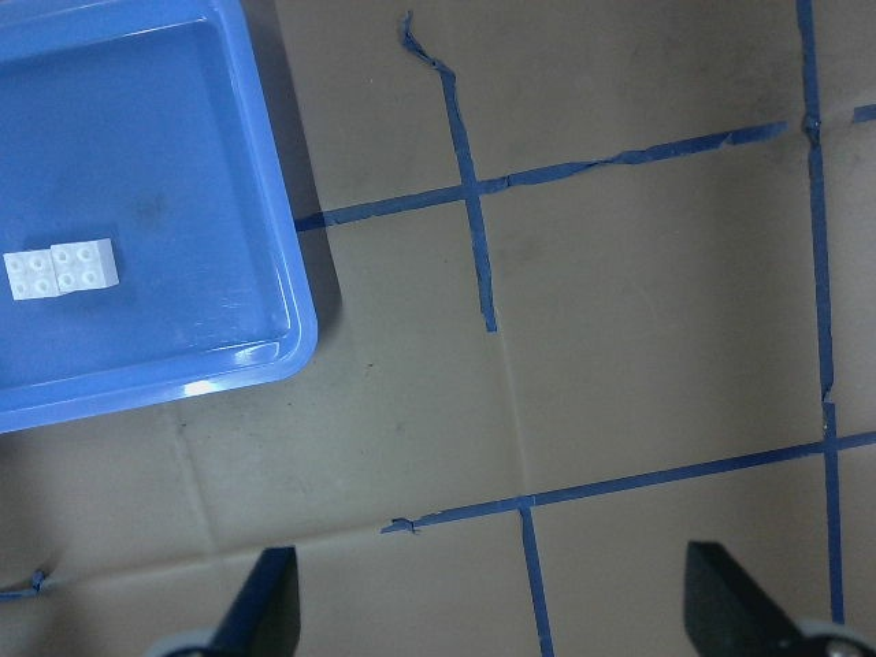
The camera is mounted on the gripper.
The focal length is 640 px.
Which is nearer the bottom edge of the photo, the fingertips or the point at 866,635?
the point at 866,635

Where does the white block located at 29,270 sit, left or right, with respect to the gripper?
left

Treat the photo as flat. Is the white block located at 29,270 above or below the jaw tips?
above

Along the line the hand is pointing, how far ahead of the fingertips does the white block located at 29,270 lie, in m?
0.275

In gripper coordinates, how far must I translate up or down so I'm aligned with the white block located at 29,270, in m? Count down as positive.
-0.067

